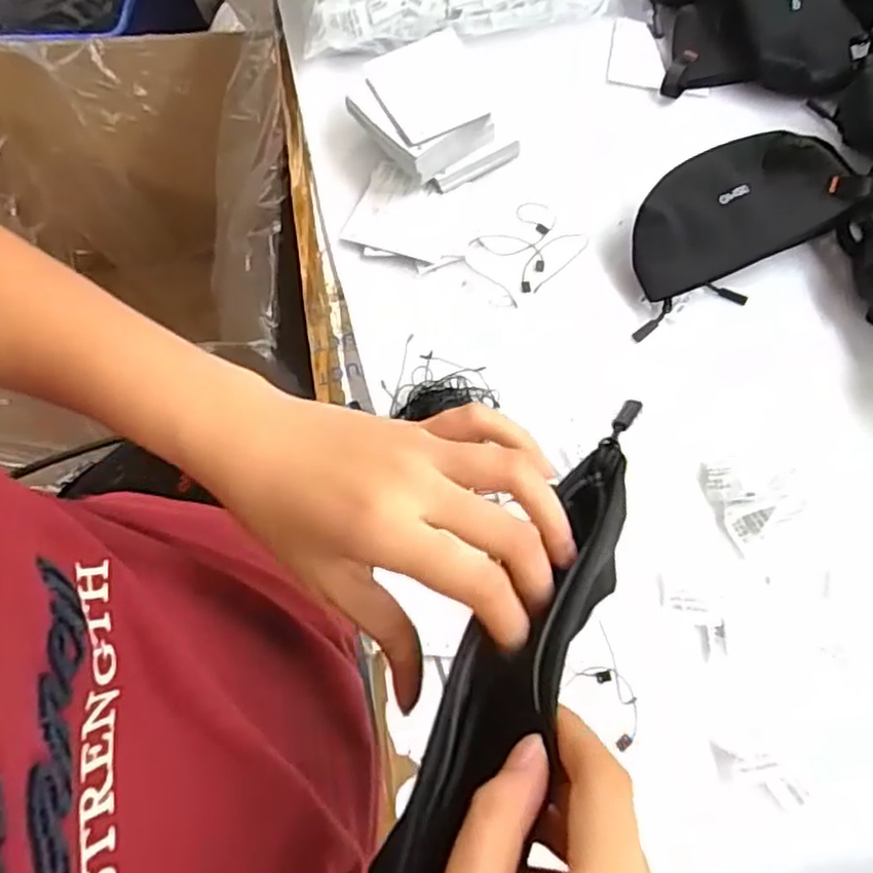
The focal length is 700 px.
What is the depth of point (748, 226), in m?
0.564
